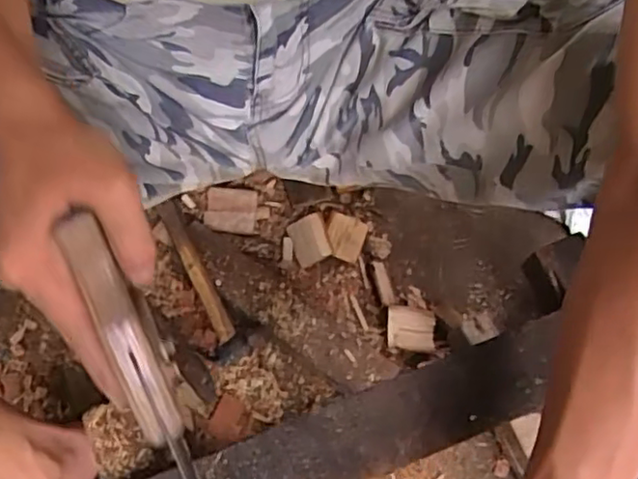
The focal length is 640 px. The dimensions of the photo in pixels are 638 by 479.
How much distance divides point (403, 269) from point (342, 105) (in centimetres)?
40.3

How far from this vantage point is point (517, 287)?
87.4cm

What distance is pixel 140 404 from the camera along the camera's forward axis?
12.16 inches

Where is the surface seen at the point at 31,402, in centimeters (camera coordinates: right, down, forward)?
(-35.7, 20.2, 79.0)

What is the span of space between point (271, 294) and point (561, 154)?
1.525 feet

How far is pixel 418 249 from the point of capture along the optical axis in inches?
35.87

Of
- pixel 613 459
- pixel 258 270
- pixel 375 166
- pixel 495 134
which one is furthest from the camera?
pixel 258 270

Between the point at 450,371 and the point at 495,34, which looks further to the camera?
the point at 450,371

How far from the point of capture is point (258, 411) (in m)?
0.799

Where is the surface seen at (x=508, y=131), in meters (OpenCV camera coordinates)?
(0.131, -0.074, 0.445)

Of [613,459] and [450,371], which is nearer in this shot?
[613,459]

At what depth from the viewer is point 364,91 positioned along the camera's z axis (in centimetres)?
50.0

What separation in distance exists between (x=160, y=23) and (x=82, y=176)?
19.6cm

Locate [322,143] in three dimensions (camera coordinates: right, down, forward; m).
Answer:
(0.003, -0.083, 0.554)

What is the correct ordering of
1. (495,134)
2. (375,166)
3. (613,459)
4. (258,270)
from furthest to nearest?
(258,270) → (375,166) → (495,134) → (613,459)

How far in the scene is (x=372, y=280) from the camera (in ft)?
2.854

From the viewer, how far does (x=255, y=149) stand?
1.758 ft

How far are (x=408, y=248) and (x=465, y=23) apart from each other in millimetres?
486

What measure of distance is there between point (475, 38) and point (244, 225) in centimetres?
50.3

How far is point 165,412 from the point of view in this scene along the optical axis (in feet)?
1.021

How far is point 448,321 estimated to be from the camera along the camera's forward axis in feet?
2.826

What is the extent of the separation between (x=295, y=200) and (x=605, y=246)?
61.0cm

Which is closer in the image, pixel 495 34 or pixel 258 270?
pixel 495 34
